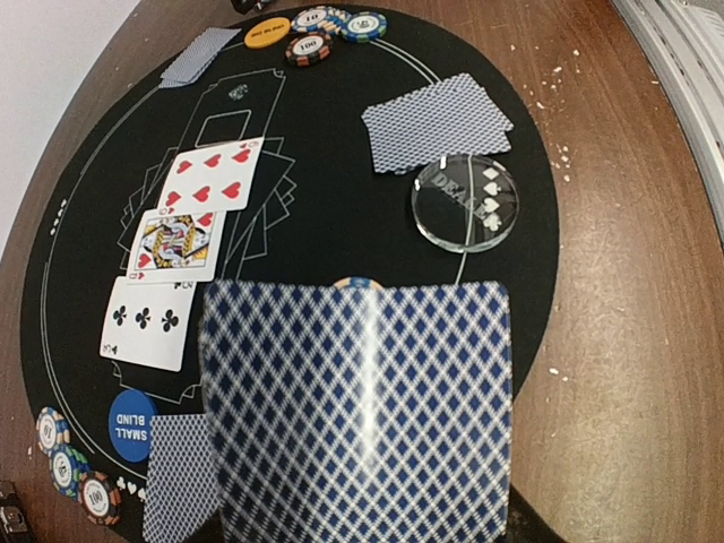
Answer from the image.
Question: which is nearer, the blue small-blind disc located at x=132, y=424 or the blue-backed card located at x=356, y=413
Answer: blue-backed card

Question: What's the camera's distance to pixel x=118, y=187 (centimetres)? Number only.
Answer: 28.5

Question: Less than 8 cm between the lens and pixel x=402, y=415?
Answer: Yep

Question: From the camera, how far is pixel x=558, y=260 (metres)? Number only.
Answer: 0.188

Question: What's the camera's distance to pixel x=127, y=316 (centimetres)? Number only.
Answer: 23.4

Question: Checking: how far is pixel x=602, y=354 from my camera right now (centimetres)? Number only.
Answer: 16.9

